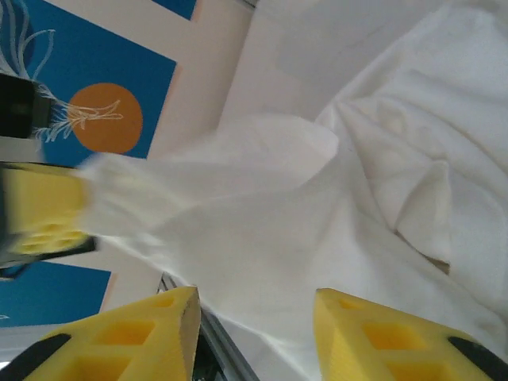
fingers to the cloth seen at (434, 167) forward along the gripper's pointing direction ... 10.6 centimeters
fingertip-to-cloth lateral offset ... right by 10.8 centimeters
